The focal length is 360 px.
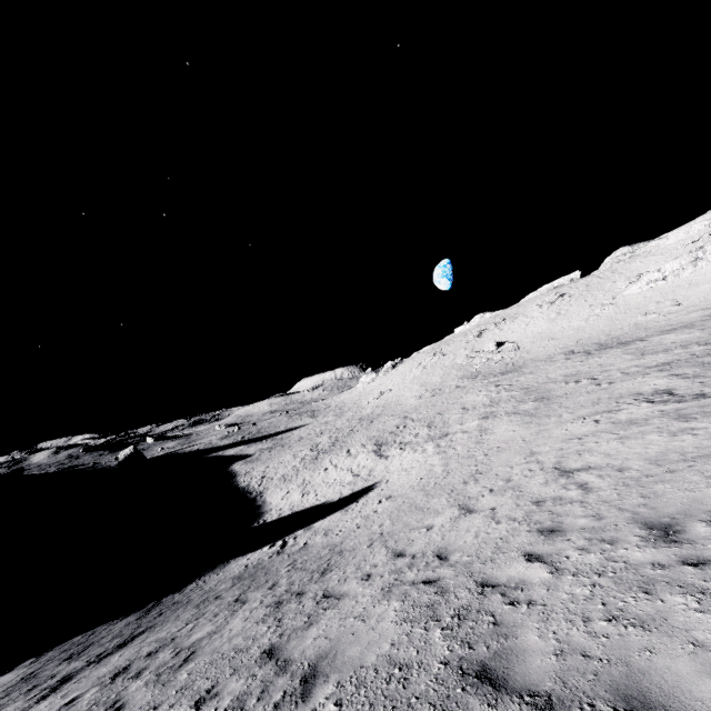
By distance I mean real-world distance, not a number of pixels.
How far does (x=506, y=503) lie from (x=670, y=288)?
150 ft

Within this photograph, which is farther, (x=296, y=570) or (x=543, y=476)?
(x=296, y=570)

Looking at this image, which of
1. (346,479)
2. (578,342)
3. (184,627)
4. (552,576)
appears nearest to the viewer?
(552,576)

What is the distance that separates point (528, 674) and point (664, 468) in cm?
689

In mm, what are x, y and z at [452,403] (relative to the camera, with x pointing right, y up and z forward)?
(9792, -4868, 35812)

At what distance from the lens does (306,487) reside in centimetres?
2928

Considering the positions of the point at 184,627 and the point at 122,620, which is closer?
the point at 184,627

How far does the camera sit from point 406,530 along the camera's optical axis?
11.9 meters

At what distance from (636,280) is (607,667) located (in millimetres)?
57804

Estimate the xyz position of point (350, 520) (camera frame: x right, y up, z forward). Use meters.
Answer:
(-0.24, -7.87, 16.95)

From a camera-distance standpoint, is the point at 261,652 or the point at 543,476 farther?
the point at 543,476

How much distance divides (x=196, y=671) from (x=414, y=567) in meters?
4.72

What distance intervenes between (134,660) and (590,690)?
9992 millimetres

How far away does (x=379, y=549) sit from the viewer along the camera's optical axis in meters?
10.9

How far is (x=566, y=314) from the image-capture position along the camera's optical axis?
5122 cm

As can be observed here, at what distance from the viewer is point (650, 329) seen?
33.5 m

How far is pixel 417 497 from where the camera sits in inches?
624

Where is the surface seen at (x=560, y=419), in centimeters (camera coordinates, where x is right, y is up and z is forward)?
(1042, -325, 1808)

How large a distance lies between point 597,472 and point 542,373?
25026mm

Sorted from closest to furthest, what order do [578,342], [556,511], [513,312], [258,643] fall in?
1. [258,643]
2. [556,511]
3. [578,342]
4. [513,312]

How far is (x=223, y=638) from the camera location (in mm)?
7973

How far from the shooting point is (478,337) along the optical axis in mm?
62938

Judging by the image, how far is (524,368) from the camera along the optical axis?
130ft
